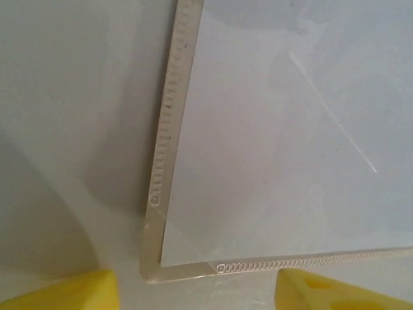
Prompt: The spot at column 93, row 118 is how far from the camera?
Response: Its depth is about 0.077 metres.

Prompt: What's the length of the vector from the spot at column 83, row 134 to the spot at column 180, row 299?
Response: About 0.064 metres, straight-line.

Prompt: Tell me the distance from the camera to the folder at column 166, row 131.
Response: 0.086 metres, roughly.

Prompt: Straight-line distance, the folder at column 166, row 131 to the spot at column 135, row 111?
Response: Roughly 0.010 metres in a straight line.

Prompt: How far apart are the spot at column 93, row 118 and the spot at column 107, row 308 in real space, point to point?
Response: About 0.049 metres.

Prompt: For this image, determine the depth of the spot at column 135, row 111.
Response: The camera is 0.081 metres from the spot at column 135, row 111.

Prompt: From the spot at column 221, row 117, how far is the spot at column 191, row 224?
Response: Just about 0.033 metres.

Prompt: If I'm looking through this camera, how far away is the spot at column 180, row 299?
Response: Looks like 0.106 metres.

